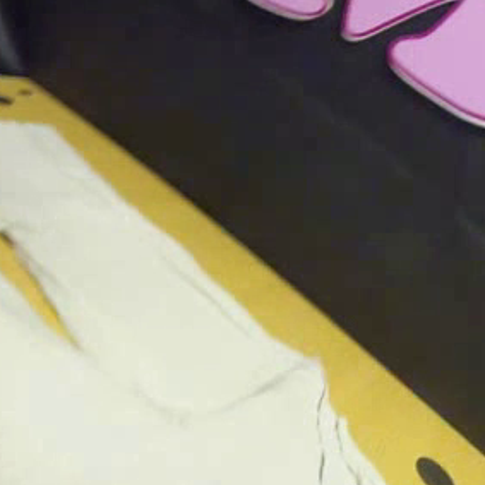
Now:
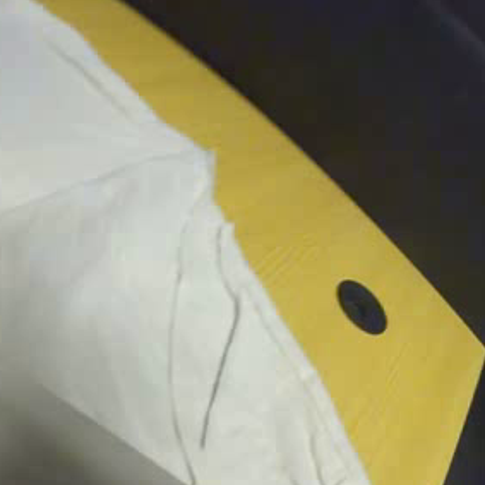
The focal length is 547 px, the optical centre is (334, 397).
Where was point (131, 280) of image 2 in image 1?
[297, 473]
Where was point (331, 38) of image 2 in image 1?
[383, 255]
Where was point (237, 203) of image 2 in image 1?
[341, 403]
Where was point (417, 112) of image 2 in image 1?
[455, 313]
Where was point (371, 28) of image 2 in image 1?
[414, 247]
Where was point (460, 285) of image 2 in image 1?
out of view
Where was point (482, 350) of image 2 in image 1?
out of view
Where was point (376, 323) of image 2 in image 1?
out of view
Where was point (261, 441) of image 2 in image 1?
out of view
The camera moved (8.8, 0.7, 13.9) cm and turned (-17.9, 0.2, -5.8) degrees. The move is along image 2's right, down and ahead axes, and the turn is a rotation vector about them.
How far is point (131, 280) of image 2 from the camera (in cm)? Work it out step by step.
Same point in image 1: (297, 473)
Lens distortion: too large to triangulate
Depth by eye ≈ 30.0 cm
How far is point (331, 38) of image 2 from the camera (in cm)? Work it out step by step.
Same point in image 1: (383, 255)
Lens distortion: too large to triangulate
Depth by eye ≈ 40.8 cm
